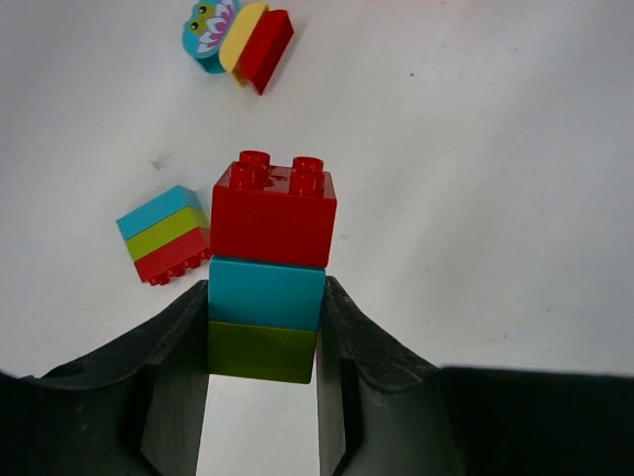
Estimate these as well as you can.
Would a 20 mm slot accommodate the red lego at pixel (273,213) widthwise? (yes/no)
No

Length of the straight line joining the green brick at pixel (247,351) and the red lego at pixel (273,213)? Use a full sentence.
The distance from the green brick at pixel (247,351) to the red lego at pixel (273,213) is 43 mm.

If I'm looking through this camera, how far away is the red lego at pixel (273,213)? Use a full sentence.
In this image, the depth of the red lego at pixel (273,213) is roughly 112 mm.

